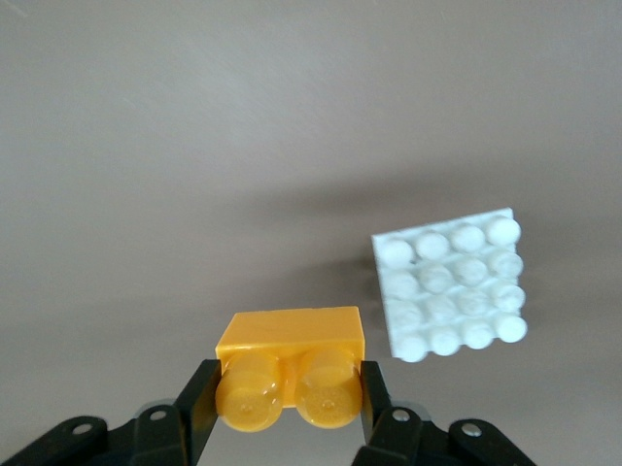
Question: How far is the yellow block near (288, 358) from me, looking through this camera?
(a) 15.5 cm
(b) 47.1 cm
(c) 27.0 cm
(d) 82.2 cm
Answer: a

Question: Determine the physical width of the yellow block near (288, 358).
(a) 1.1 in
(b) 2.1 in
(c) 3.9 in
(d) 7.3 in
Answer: b

